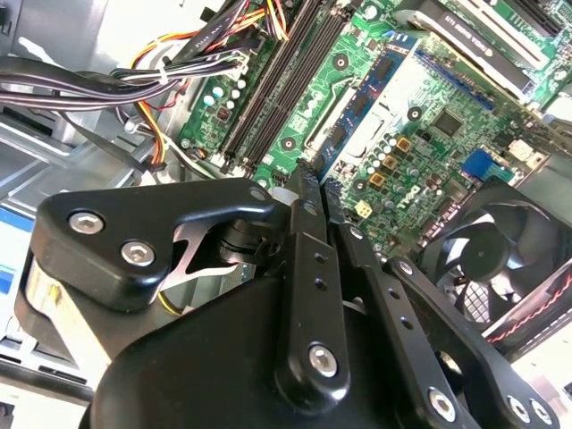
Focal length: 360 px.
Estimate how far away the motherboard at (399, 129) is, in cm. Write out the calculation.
Actual size ≈ 26.5 cm
Edges: (183, 129), (558, 129)
Size in the image = 558 - 183 = 375 px
Distance from the camera = focal length × actual size / size in the image = 360 × 26.5 / 375 = 25.4 cm
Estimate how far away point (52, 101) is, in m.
0.188
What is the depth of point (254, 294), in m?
0.081
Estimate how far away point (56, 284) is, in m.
0.070
